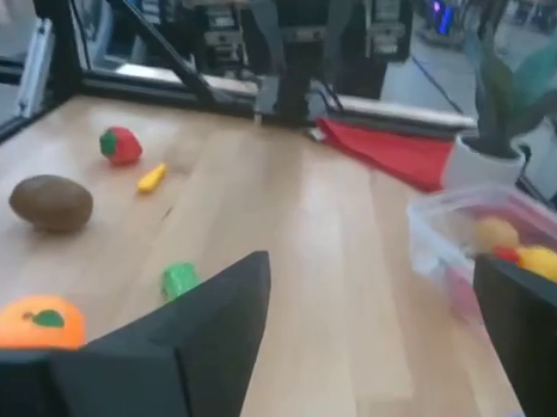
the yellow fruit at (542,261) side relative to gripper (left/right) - right
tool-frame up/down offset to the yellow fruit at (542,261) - 13.5 centimetres down
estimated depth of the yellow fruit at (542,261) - 40.3 centimetres
